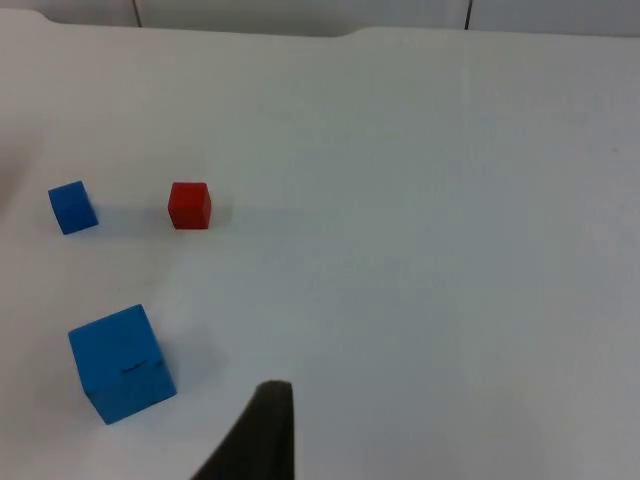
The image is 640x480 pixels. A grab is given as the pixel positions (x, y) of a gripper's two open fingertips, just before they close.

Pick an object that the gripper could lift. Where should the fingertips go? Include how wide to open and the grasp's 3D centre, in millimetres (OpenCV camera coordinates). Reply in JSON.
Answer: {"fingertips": [[72, 392], [177, 346]], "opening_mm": 72, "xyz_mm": [-130, 76, 415]}

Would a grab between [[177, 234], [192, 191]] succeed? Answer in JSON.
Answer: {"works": true}

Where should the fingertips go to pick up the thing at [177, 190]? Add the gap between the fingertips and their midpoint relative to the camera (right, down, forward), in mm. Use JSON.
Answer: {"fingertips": [[162, 212], [222, 212]], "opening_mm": 52, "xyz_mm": [-109, -39, 525]}

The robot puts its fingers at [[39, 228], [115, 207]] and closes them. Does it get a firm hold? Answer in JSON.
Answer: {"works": true}

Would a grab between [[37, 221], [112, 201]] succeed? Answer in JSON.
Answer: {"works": true}

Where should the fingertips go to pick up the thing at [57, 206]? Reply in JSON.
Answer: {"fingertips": [[45, 223], [106, 204]]}

